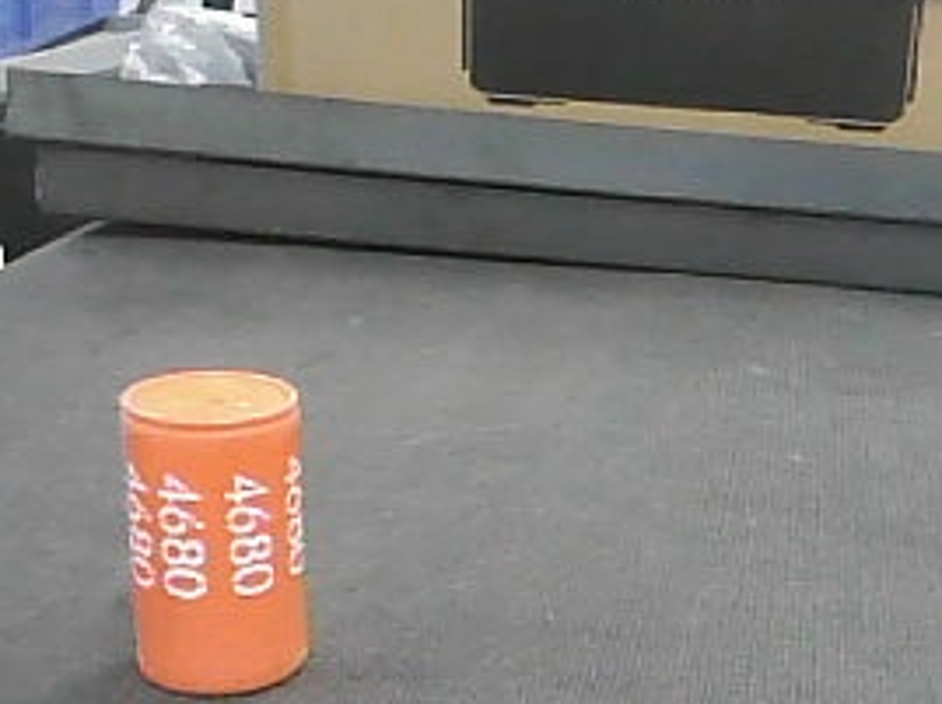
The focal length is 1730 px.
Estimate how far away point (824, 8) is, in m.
0.91
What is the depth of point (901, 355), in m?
0.82
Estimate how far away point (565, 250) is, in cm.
93.5
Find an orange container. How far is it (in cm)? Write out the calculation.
Location: (211, 436)
Endpoints: (208, 371), (222, 693)
Span in the image = sqrt((222 - 208)^2 + (693 - 371)^2) = 322 px
Physical span: about 8.7 cm
Distance from the camera = focal length * physical span / span in the image = 1730 * 8.7 / 322 = 46.7 cm
